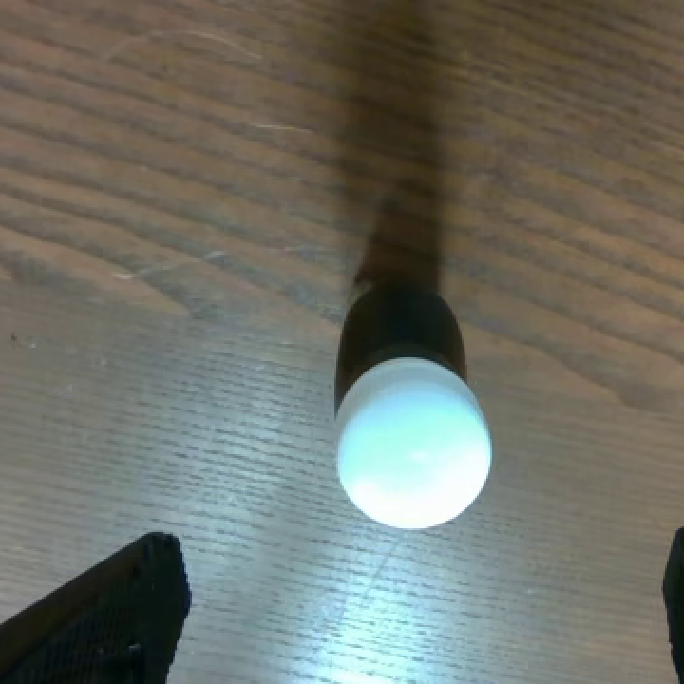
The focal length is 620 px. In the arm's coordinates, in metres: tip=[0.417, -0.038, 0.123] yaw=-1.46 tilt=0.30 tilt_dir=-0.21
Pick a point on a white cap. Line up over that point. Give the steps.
White cap: pixel (413, 424)
Where the gripper would land: (393, 507)
Error right in the image ~ 0.003 m
Error up in the image ~ 0.016 m
Image right, in the arm's axes = (cos(yaw), sin(yaw)) = (cos(-1.46), sin(-1.46)) = (0.111, -0.994)
Image up, in the arm's axes = (-sin(yaw), cos(yaw)) = (0.994, 0.111)
Move = error right * image right + error up * image up = 0.003 * (0.111, -0.994) + 0.016 * (0.994, 0.111) = (0.016, -0.001) m
Target = tip + move = (0.417, -0.038) + (0.016, -0.001) = (0.433, -0.039) m
Length of the move = sqrt(0.016**2 + (-0.001)**2) = 0.016 m
Already lined up (within 0.02 m)? 0.016 < 0.02, so yes
